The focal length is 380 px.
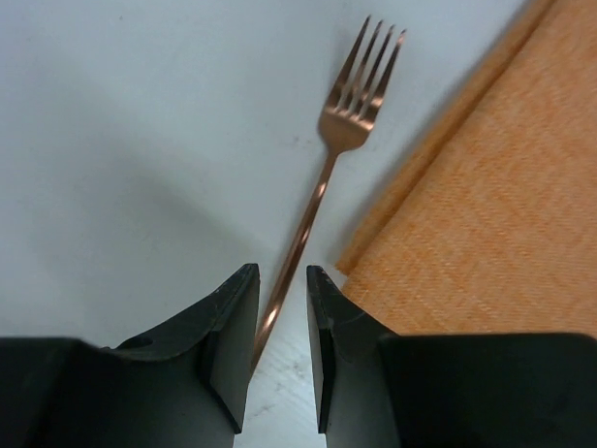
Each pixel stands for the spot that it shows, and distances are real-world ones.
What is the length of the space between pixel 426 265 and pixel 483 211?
0.121 ft

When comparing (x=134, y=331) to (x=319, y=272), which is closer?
(x=319, y=272)

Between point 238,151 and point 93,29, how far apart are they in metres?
0.098

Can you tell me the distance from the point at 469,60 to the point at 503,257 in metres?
0.098

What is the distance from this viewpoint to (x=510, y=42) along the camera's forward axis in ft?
0.571

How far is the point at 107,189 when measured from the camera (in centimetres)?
19.9

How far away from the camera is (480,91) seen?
0.174 meters

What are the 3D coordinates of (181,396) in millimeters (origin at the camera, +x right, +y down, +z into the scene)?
(-18, 26, 57)

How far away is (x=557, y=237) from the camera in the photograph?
182 millimetres

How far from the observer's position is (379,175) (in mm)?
193

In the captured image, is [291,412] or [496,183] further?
[291,412]

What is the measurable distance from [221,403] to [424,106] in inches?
6.53

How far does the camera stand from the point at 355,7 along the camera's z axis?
18.7 cm

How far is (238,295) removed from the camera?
0.106 metres

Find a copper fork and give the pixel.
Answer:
(348, 115)

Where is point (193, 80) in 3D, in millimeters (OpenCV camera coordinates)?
(-54, -73, 194)

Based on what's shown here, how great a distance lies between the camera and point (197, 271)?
0.200 meters
